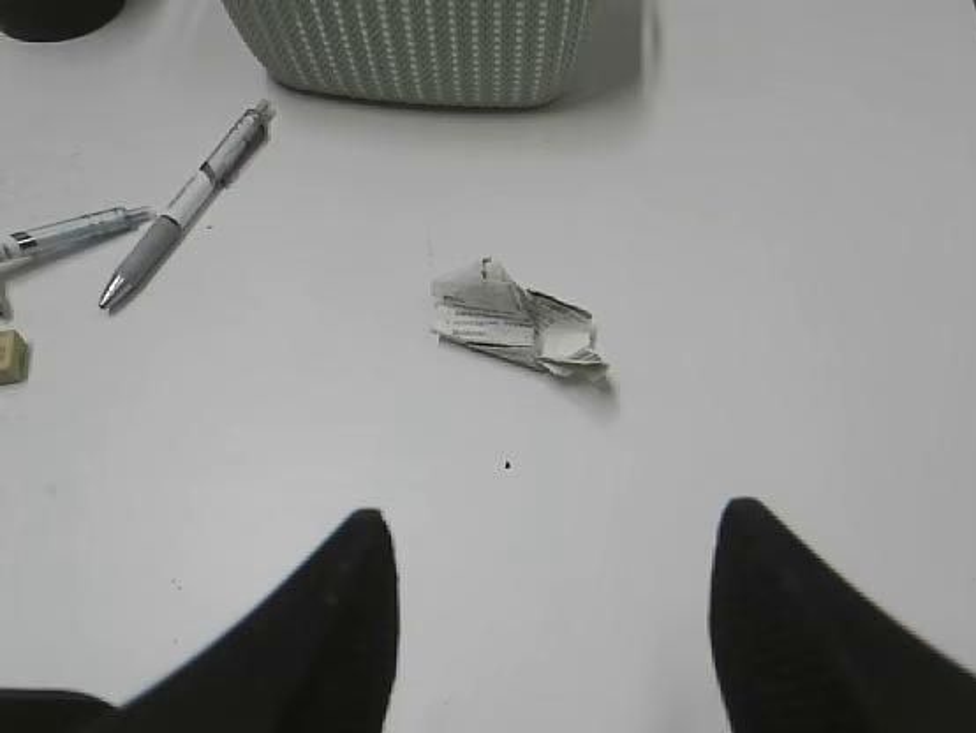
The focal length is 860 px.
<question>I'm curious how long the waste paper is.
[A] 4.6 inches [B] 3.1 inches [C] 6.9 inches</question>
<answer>B</answer>
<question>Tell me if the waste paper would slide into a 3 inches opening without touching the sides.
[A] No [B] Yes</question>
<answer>B</answer>
